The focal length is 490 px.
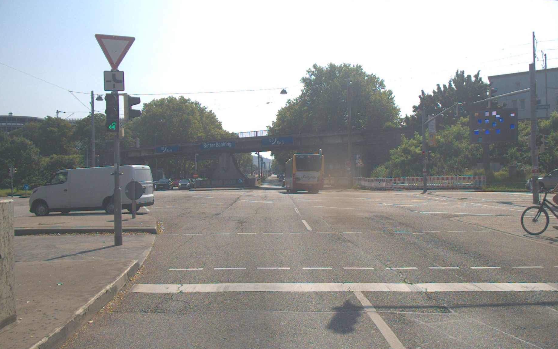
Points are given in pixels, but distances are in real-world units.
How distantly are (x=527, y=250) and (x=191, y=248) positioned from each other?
6862 millimetres

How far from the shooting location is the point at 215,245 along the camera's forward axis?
1084 centimetres

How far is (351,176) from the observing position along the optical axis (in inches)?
2131

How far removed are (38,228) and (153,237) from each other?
3.62 metres

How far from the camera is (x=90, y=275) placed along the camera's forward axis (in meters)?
6.66

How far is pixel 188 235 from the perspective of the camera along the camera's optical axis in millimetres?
12708

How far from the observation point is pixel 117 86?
35.4ft

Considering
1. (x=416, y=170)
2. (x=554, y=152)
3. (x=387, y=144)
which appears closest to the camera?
(x=554, y=152)

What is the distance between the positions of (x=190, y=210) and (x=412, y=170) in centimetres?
3022

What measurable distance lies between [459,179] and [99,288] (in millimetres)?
38714

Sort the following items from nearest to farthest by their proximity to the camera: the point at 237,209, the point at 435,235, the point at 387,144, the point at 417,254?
1. the point at 417,254
2. the point at 435,235
3. the point at 237,209
4. the point at 387,144

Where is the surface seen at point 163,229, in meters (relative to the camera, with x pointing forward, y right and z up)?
(13.97, -3.30, -1.51)

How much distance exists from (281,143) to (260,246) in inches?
2115

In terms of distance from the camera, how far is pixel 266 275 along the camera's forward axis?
7.34m

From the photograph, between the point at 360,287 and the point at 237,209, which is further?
the point at 237,209

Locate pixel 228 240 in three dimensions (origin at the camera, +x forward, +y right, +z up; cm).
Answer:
(1164, -121, -149)

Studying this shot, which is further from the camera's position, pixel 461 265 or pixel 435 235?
pixel 435 235

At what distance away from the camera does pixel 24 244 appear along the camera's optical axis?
11.3 metres

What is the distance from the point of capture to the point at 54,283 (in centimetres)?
627

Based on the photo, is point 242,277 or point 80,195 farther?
point 80,195

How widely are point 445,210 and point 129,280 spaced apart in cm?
1544

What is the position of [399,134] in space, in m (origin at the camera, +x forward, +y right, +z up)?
(55.35, 13.77, 4.30)

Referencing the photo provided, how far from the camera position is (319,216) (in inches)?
707
